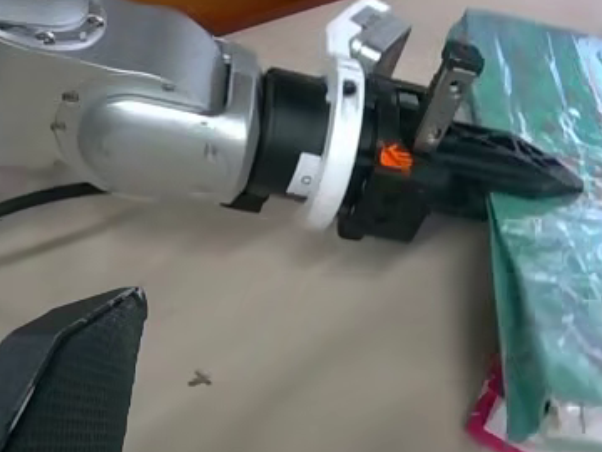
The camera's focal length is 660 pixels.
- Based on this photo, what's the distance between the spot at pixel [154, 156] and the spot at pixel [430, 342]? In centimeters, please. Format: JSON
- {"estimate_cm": 13}
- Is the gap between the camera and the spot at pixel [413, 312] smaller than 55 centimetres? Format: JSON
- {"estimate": true}
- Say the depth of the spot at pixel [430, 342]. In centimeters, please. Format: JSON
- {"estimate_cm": 27}
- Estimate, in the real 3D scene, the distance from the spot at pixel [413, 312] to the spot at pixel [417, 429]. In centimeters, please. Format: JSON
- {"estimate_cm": 6}
